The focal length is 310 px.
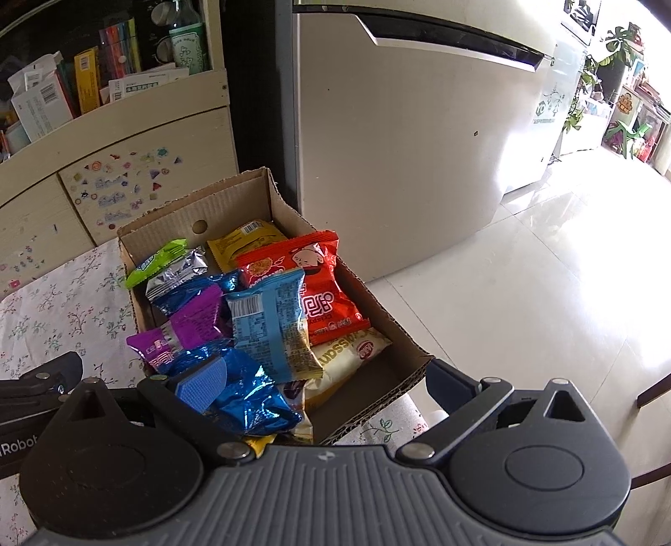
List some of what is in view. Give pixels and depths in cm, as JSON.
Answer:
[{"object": "large white appliance", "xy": [399, 147], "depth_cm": 44.9}, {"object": "cardboard box", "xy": [235, 202], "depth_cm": 35.4}, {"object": "cream croissant pack", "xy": [348, 357], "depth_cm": 23.6}]

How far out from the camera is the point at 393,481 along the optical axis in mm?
48

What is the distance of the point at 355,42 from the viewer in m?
0.286

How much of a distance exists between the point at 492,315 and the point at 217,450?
836mm

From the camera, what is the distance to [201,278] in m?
0.291

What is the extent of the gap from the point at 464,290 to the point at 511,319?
15.9 cm

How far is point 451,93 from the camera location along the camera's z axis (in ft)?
1.326

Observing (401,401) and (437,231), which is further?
(437,231)

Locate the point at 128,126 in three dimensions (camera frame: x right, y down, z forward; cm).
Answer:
(-26.4, -21.5, 31.3)

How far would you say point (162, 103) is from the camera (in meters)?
0.318

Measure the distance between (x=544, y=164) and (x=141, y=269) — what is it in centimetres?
156.4

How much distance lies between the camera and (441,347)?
680 mm

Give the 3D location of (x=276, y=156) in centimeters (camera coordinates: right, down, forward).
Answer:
(-8.7, -22.7, 50.6)

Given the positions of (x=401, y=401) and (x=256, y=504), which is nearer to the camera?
(x=256, y=504)

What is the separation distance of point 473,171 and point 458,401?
0.646 metres

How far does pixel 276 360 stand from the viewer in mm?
213

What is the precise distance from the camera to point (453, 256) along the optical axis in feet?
2.831

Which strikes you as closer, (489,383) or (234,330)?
(489,383)
